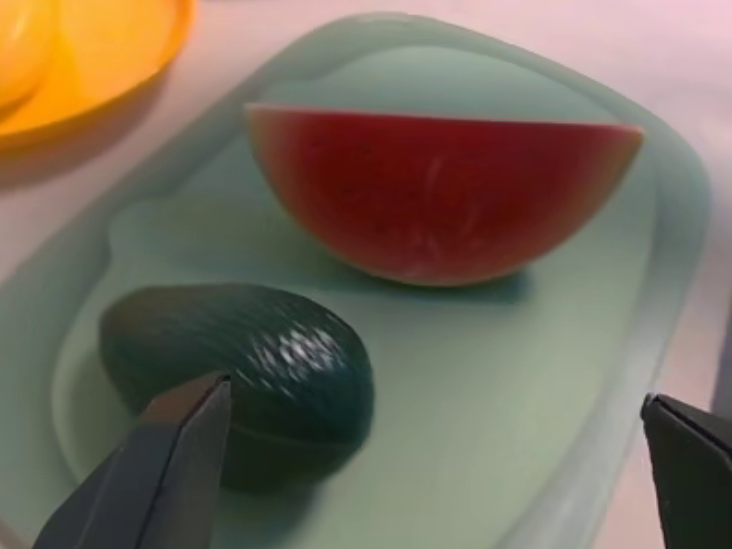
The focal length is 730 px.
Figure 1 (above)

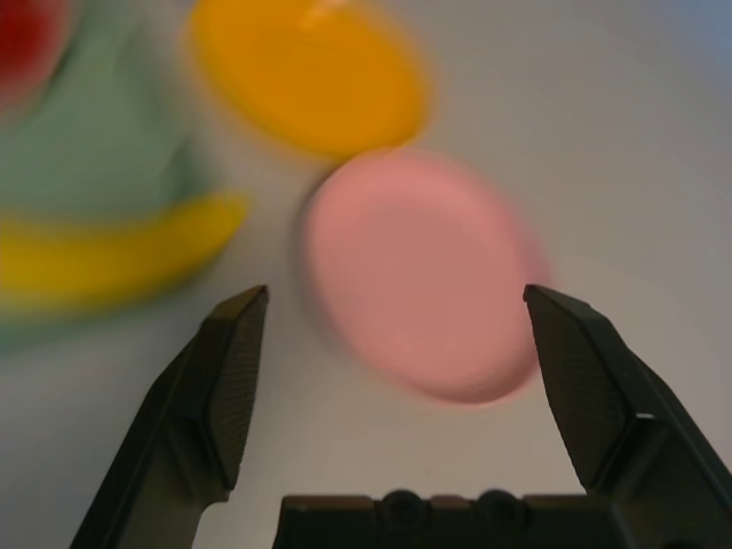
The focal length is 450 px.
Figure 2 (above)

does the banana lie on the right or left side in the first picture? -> left
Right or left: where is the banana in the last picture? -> left
